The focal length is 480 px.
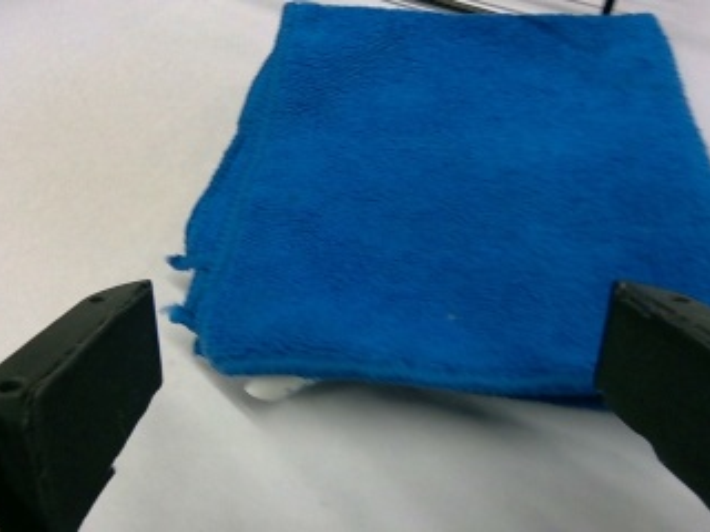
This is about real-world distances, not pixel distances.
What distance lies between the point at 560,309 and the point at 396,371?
0.150ft

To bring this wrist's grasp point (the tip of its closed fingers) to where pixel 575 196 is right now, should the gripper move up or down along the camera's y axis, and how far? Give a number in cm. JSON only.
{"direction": "up", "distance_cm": 2.7}

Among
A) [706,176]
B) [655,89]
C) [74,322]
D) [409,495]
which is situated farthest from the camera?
[655,89]

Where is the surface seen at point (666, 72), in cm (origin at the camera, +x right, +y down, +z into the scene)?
(10.8, -6.7, 17.1)

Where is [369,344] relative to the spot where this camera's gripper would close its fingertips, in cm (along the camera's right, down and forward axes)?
(0.0, 1.4, 1.2)

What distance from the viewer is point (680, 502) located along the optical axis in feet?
0.37

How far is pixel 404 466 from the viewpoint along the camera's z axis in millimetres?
123

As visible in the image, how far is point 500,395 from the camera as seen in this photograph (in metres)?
0.12

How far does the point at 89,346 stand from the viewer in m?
0.07

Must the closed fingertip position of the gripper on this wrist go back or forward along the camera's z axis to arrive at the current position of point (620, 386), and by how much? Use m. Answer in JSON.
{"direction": "back", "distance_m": 0.025}

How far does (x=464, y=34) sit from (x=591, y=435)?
0.15 metres

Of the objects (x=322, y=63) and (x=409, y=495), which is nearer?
(x=409, y=495)

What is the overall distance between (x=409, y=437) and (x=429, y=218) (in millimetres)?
64

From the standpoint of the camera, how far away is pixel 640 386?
0.08 meters

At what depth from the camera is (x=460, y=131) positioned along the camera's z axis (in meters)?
0.17

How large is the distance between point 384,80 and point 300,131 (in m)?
0.04

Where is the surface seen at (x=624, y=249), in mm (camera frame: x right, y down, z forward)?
(73, -5, 135)

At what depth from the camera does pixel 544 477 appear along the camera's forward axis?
11.9cm

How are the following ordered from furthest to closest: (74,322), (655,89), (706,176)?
(655,89), (706,176), (74,322)

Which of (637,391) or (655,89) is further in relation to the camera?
(655,89)

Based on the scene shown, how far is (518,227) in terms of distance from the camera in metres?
0.14

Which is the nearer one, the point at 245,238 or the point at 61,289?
the point at 245,238

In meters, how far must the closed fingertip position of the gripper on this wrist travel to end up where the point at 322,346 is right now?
0.02

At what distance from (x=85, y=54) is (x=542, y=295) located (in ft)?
0.88

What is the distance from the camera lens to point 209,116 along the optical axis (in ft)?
0.70

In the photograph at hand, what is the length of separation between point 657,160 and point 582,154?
21mm

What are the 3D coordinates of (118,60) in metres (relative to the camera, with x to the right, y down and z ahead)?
(-0.126, -0.109, 0.249)
